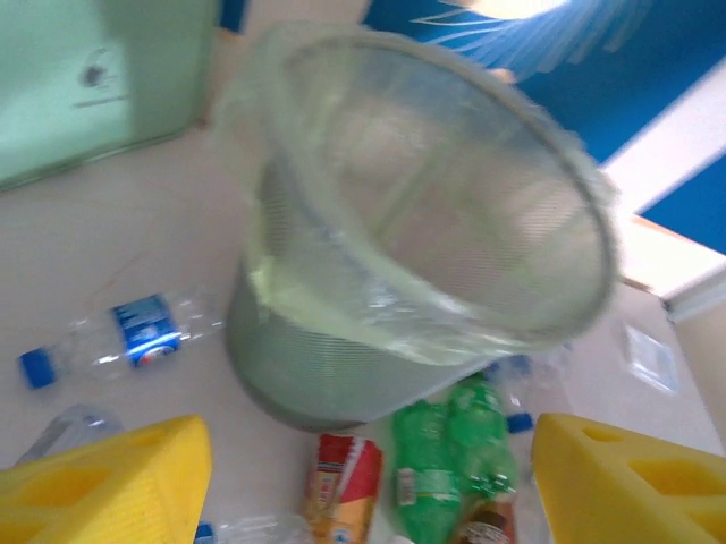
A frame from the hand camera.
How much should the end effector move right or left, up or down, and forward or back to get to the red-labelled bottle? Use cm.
left: 2.1 cm, then down: 25.1 cm, then forward: 18.5 cm
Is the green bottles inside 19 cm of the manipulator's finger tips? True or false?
false
